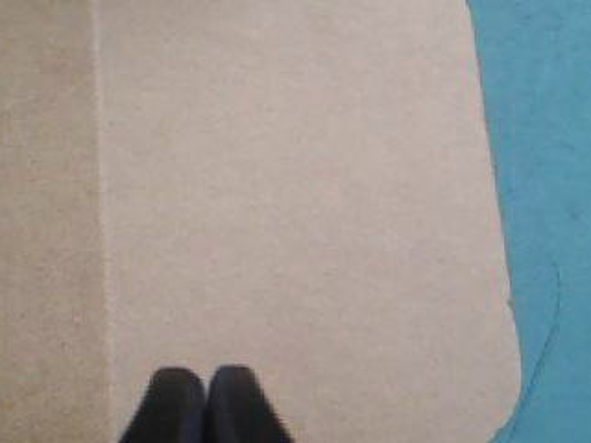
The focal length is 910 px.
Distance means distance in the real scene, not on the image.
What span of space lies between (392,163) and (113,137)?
0.240ft

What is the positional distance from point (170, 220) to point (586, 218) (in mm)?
103

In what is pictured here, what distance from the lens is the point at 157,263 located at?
229 mm

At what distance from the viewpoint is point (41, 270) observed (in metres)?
0.227

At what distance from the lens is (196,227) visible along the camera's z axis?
0.232m

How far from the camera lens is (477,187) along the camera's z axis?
238mm

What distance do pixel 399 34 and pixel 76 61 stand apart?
0.287 ft

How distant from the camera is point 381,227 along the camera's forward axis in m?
0.235

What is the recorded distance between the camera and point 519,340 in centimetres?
22.9

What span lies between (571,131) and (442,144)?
0.032 metres

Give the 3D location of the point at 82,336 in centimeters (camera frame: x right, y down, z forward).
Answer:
(-5.3, 2.9, 22.3)

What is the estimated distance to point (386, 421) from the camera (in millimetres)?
223

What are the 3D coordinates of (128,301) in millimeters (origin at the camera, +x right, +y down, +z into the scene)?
(-42, 20, 226)

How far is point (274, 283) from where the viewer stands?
0.230 m

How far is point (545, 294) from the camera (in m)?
0.232

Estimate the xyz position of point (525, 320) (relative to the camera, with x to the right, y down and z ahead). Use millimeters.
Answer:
(55, 24, 230)

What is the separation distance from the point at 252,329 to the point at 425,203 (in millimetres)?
55
